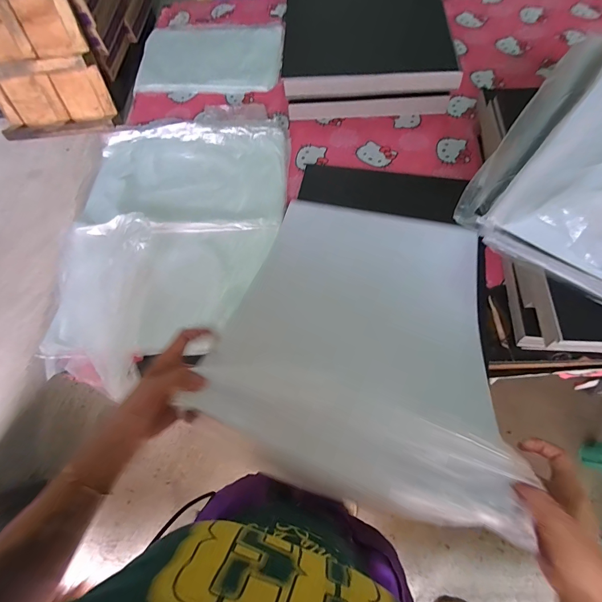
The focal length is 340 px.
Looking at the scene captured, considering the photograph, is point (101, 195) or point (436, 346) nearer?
point (436, 346)

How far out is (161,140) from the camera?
2.810 feet

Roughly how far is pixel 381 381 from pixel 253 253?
0.348 m

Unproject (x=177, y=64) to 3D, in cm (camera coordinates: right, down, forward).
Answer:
(-36.8, -70.5, 101.6)

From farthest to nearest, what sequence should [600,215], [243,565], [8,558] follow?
[600,215] > [8,558] > [243,565]

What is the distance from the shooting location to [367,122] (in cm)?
86.1

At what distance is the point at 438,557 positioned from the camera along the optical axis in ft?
3.934

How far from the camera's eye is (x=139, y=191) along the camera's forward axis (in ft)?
2.513

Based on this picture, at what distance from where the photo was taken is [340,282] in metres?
0.655

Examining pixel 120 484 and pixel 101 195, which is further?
pixel 120 484

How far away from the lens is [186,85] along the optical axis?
0.979 metres

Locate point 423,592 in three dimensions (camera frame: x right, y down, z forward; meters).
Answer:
(0.429, 1.017, 1.191)

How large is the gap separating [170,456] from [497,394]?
4.981 ft

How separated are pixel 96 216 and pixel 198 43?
695mm

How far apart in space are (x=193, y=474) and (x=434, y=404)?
1.126 metres

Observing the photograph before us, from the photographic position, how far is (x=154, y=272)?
2.198 feet

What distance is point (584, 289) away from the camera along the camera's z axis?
1.608 ft

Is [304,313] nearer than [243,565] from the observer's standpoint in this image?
No

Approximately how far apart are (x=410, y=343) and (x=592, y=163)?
402mm

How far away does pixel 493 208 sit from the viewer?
0.514 meters

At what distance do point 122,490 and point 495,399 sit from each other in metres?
1.704

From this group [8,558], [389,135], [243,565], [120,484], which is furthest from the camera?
[120,484]

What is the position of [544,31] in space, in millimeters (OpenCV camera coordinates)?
(700, -773, 979)
